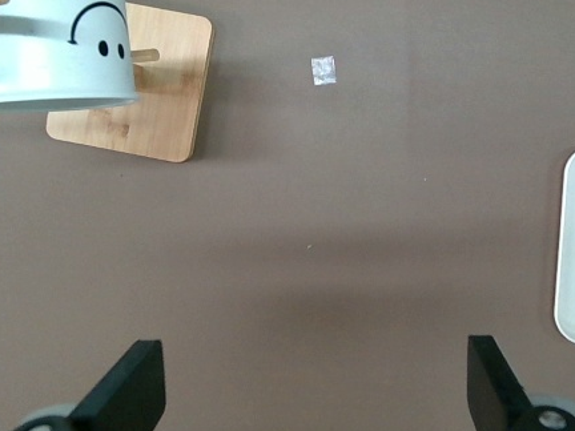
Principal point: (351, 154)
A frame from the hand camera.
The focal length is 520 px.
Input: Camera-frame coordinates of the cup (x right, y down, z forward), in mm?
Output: -164, -57, 279
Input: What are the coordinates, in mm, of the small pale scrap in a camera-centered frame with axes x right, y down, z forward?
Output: -31, -96, 559
